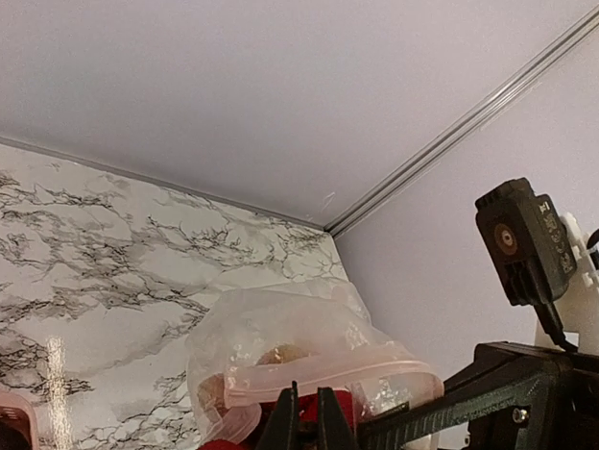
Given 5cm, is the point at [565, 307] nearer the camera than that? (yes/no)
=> no
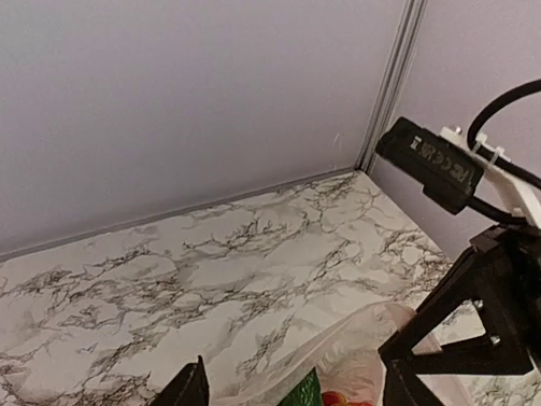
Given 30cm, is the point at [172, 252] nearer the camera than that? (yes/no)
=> no
